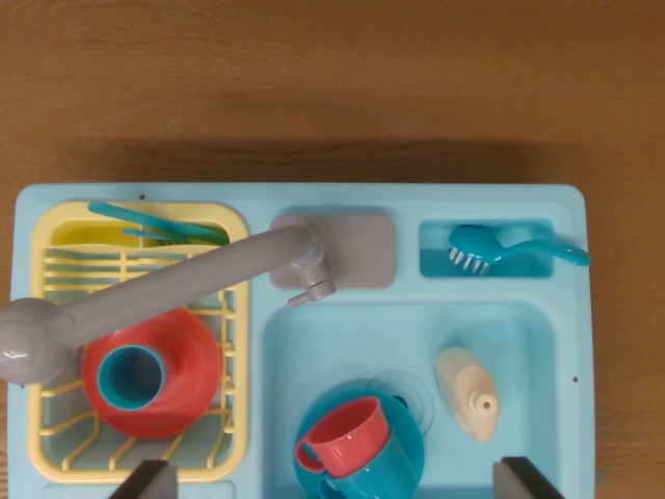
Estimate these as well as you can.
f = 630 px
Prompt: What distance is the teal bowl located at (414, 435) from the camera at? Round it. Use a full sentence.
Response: The z-distance from the camera to the teal bowl located at (414, 435) is 47 cm.

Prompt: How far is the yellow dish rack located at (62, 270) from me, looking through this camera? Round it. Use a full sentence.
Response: The depth of the yellow dish rack located at (62, 270) is 44 cm.

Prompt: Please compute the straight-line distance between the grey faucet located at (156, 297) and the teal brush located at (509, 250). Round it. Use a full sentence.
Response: The Euclidean distance from the grey faucet located at (156, 297) to the teal brush located at (509, 250) measures 27 cm.

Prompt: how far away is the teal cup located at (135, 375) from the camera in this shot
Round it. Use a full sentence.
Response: The camera depth at the teal cup located at (135, 375) is 45 cm.

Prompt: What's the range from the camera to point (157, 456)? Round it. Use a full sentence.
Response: Relative to the camera, point (157, 456) sits at a depth of 43 cm.

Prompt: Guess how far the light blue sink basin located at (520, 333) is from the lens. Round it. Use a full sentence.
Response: As far as I can tell, the light blue sink basin located at (520, 333) is 49 cm from the camera.

